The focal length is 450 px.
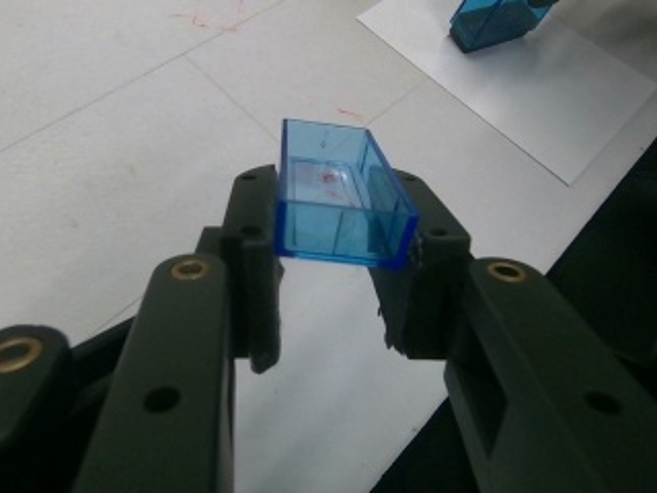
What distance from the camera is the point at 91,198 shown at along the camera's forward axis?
17.7 centimetres

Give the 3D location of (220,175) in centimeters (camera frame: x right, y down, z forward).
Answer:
(-4.8, -3.1, 19.4)

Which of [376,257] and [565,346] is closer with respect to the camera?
[565,346]

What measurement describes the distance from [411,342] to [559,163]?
18.3cm

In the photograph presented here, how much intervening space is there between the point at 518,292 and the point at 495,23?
215 millimetres

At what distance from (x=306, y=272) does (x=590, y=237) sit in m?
0.14

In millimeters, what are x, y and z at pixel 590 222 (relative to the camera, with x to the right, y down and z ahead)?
(128, -12, 228)

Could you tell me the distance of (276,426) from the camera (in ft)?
0.51

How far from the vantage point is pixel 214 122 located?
0.21 m

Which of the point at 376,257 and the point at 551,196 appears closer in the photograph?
the point at 376,257

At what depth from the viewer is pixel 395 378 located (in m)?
0.17

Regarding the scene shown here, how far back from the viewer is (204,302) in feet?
0.23

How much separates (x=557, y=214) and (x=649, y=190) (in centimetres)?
6.0

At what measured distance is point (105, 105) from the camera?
0.20m

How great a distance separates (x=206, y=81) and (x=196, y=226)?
8.2cm

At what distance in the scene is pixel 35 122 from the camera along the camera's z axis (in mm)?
187

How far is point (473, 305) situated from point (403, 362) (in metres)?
0.10

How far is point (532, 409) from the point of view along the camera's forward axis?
0.06 meters

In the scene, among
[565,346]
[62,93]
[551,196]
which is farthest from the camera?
[551,196]

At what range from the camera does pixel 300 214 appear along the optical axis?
0.09 metres

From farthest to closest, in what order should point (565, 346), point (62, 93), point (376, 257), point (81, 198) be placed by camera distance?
point (62, 93)
point (81, 198)
point (376, 257)
point (565, 346)

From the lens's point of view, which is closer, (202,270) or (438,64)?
(202,270)

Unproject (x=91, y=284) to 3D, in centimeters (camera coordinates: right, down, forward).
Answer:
(-9.0, 1.4, 16.2)
